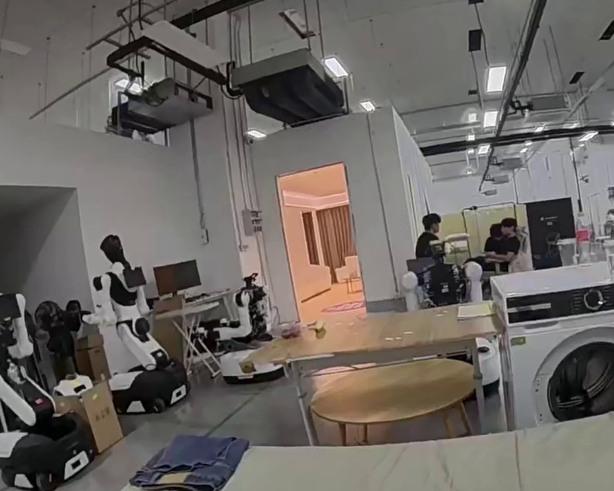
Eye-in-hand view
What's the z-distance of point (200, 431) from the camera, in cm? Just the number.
282.1
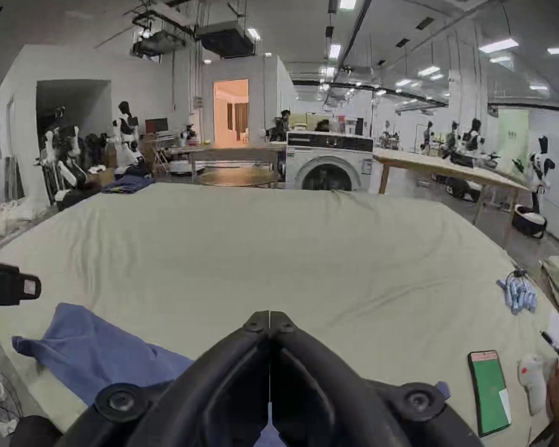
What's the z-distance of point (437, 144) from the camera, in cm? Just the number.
493.4
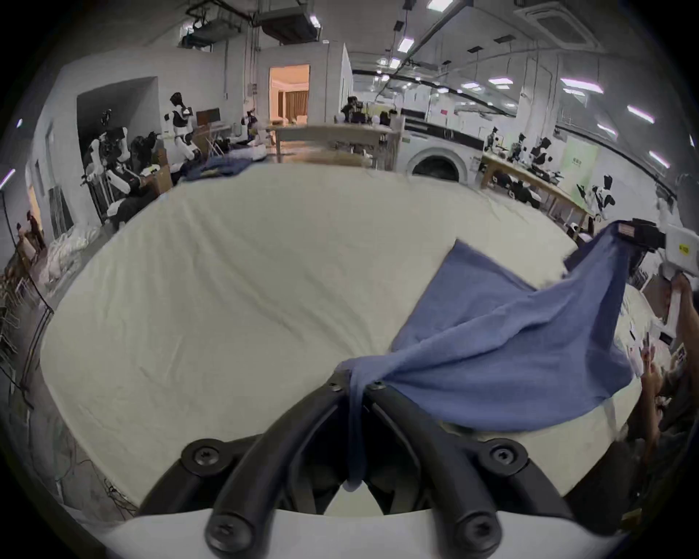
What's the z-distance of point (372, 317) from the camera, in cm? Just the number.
26.5
